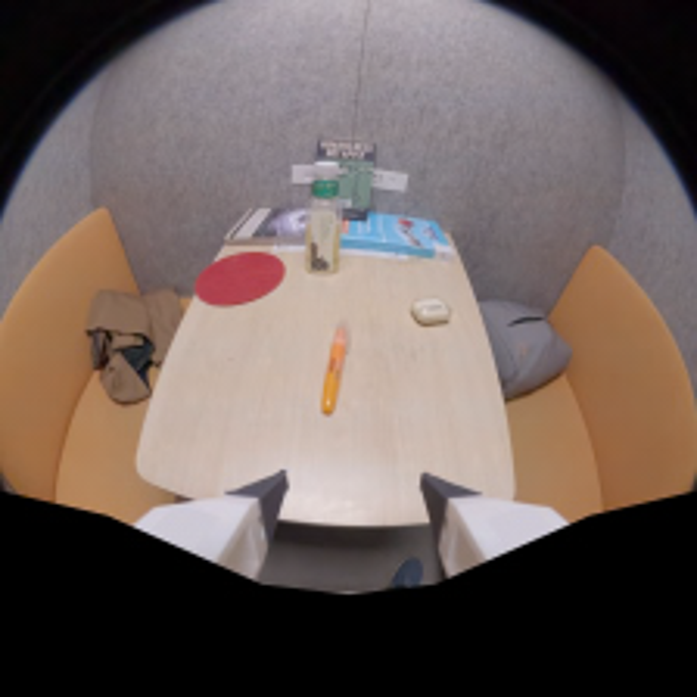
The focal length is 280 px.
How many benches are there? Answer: There are two benches.
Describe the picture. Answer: A gripper faces a light wooden table holding a marker, a bottle, a red disc, a small white case and some printed material, with orange benches on both sides and a grey wall behind.
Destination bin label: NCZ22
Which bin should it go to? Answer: Bin NCZ22
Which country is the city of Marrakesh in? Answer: Morocco
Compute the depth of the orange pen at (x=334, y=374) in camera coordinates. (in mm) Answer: 313
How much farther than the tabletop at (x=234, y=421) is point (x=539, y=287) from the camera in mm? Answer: 502
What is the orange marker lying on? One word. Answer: Table
